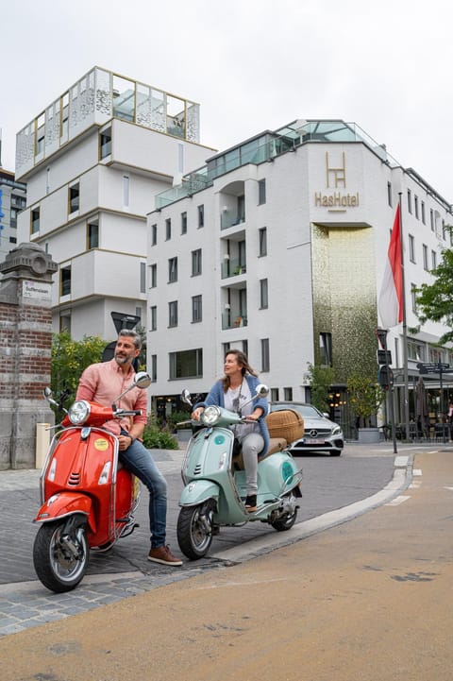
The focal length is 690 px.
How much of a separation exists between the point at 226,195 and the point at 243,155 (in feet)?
8.42

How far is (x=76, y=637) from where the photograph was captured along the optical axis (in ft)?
11.7

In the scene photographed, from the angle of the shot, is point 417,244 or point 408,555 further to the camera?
point 417,244

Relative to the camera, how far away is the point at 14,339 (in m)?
14.1

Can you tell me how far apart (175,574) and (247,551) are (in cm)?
105

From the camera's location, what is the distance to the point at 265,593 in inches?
173

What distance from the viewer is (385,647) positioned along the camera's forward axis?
334cm

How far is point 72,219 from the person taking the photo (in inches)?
1967

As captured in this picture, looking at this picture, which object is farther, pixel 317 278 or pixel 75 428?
pixel 317 278

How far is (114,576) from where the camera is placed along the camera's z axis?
4.95m

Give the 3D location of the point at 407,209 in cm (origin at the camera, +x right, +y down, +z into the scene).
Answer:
(1050, -762, 3991)

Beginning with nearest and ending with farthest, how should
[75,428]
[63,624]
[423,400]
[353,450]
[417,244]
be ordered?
[63,624] → [75,428] → [353,450] → [423,400] → [417,244]

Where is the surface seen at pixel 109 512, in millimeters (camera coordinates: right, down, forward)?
(-808, 1181, 4723)

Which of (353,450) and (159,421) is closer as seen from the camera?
(353,450)

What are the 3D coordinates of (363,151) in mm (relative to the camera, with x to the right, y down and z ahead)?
(7138, -9811, 35688)

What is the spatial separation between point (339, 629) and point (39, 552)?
1.91 metres

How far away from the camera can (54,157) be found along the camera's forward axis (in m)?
53.7

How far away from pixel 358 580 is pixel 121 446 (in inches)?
74.1

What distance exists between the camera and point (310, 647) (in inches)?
132

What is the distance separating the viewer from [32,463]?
13820 millimetres

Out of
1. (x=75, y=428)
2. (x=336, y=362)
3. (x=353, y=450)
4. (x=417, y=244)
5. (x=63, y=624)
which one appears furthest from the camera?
(x=417, y=244)

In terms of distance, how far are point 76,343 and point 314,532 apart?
30.3 m

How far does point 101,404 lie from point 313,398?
92.7 ft
